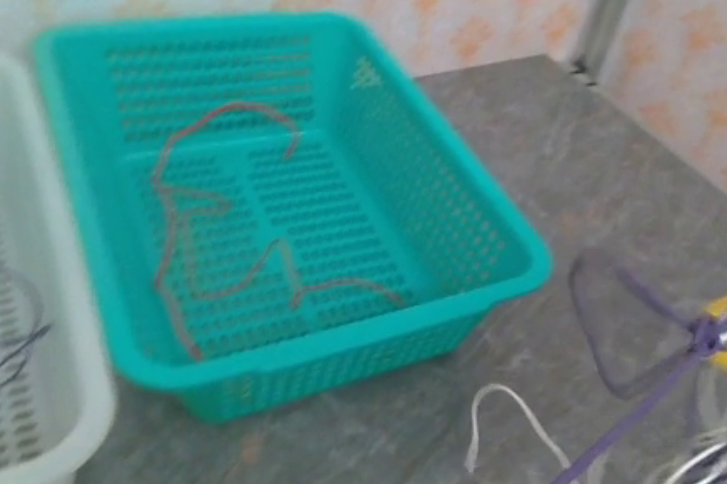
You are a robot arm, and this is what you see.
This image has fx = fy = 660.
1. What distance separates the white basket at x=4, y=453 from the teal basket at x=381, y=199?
0.329 m
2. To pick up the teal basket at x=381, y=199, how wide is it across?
0.260 m
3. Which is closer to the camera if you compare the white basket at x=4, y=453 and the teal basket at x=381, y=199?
the white basket
